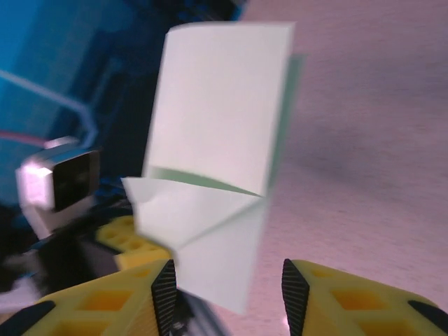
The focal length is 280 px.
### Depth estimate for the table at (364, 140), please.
~15.0 in.

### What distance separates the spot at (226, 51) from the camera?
~6.4 in.

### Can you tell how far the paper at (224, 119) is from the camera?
~6.6 in.

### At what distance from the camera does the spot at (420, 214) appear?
~12.0 in.

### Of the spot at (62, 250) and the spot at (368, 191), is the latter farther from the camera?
Yes.

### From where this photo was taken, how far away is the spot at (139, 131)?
~30.8 in.

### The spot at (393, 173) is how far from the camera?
~13.4 in.

